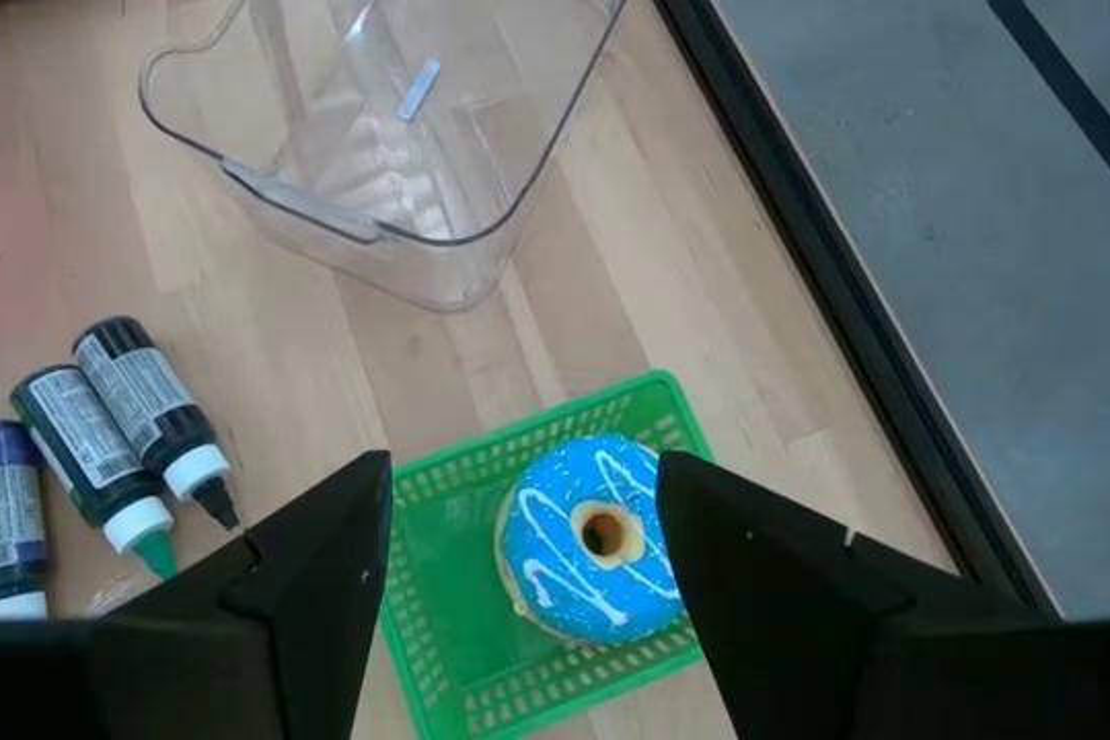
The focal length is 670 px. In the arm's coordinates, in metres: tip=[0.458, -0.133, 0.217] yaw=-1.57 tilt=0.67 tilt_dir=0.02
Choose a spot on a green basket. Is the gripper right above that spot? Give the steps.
Green basket: pixel (455, 615)
Going straight down, the gripper lands at: (504, 537)
Offset right in the image ≈ -0.022 m
Offset up in the image ≈ -0.033 m
Image right, in the arm's axes = (cos(yaw), sin(yaw)) = (cos(-1.57), sin(-1.57)) = (0.001, -1.000)
Image up, in the arm's axes = (-sin(yaw), cos(yaw)) = (1.000, 0.001)
Move = offset right × image right + offset up × image up = -0.022 × (0.001, -1.000) + (-0.033) × (1.000, 0.001) = (-0.033, 0.022) m
Target = tip + move = (0.458, -0.133) + (-0.033, 0.022) = (0.425, -0.111) m
Length of the move = √((-0.033)² + 0.022²) = 0.040 m
Lined up (within 0.02 m)? 0.040 ≥ 0.02, so no
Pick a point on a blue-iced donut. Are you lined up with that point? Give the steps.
Blue-iced donut: pixel (593, 539)
Going straight down, the gripper lands at: (504, 537)
Offset right in the image ≈ 0.037 m
Offset up in the image ≈ -0.001 m
Image right, in the arm's axes = (cos(yaw), sin(yaw)) = (cos(-1.57), sin(-1.57)) = (0.001, -1.000)
Image up, in the arm's axes = (-sin(yaw), cos(yaw)) = (1.000, 0.001)
Move = offset right × image right + offset up × image up = 0.037 × (0.001, -1.000) + (-0.001) × (1.000, 0.001) = (-0.001, -0.037) m
Target = tip + move = (0.458, -0.133) + (-0.001, -0.037) = (0.457, -0.170) m
Length of the move = √((-0.001)² + (-0.037)²) = 0.037 m
Lined up (within 0.02 m)? 0.037 ≥ 0.02, so no
